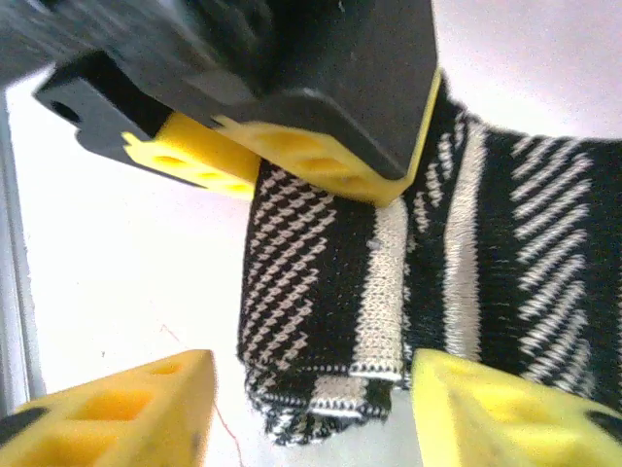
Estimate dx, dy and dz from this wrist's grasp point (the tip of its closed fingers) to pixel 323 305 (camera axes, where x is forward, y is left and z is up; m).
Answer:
(-0.006, -0.002, 0.017)

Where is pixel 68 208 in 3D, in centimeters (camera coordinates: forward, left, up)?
(17.5, 11.1, 1.2)

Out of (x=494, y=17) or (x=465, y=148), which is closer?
(x=465, y=148)

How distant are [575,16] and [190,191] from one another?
0.154 meters

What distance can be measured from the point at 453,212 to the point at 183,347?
0.335 feet

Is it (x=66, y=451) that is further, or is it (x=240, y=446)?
(x=240, y=446)

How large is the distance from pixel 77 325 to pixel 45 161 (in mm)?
91

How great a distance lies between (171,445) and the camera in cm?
6.9

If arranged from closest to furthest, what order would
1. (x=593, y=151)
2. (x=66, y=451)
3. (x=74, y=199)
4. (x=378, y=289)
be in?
(x=66, y=451) → (x=378, y=289) → (x=593, y=151) → (x=74, y=199)

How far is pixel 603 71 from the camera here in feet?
0.400

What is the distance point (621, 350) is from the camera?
0.094m

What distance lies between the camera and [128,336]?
144 mm

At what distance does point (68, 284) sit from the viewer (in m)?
0.161

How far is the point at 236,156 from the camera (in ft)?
0.305

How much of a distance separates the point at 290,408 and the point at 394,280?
0.038m

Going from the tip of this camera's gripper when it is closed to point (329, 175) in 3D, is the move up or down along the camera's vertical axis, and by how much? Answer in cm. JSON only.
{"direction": "up", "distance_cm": 4.6}

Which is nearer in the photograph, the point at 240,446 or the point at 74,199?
the point at 240,446

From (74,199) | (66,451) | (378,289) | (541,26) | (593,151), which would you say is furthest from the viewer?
(74,199)

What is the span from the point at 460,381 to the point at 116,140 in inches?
3.37

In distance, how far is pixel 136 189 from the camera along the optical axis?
0.545 ft

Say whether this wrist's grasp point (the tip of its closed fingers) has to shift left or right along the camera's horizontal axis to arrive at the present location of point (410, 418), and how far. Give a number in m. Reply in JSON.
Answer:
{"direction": "right", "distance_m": 0.027}

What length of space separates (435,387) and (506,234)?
5.3 centimetres

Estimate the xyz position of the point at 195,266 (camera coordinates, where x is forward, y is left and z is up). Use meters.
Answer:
(0.145, 0.043, -0.012)

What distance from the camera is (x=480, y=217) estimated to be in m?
0.112

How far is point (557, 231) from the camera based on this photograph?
106mm

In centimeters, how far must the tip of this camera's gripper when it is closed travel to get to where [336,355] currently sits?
1.3

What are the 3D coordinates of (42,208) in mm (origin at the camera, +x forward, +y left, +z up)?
(181, 128, 12)
